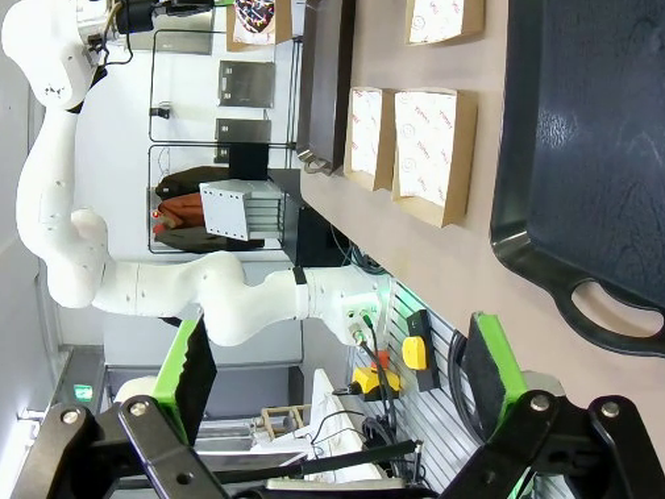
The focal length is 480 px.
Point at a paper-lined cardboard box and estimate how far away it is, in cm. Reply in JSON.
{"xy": [374, 149], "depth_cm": 71.2}
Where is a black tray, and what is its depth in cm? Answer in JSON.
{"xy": [623, 170], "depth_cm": 28.9}
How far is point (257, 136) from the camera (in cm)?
439.0
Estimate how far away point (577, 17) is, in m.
0.323
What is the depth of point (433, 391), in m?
0.810
